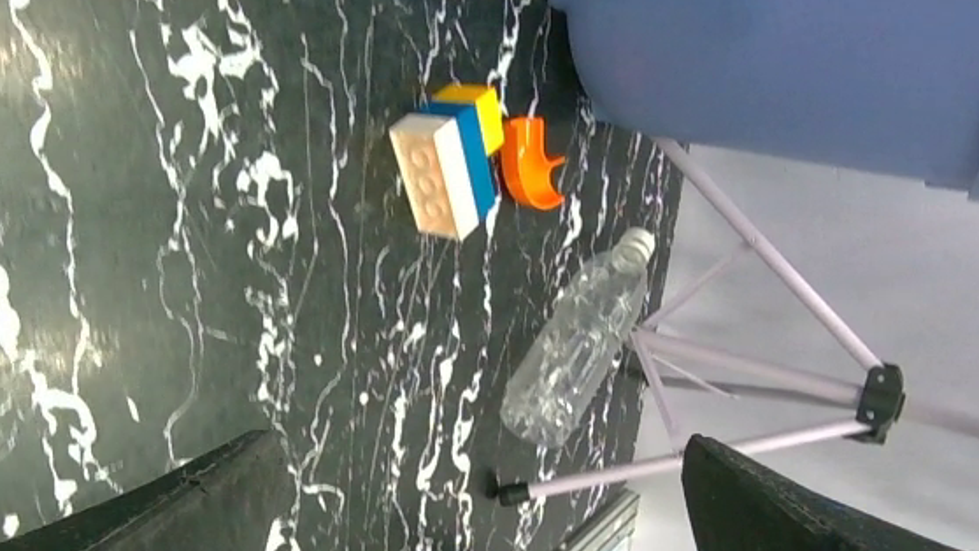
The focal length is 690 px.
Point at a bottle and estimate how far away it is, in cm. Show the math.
Position in the image: (555, 385)
Edges: (553, 316), (617, 353)
Span in pixels = sqrt((617 - 553)^2 + (353 - 316)^2) = 74 px
Physical span ≈ 5.9 cm
Depth = focal length * physical span / span in pixels = 690 * 5.9 / 74 = 55.0 cm
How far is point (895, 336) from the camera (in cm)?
70.0
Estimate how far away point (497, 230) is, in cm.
48.0
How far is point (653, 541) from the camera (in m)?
0.944
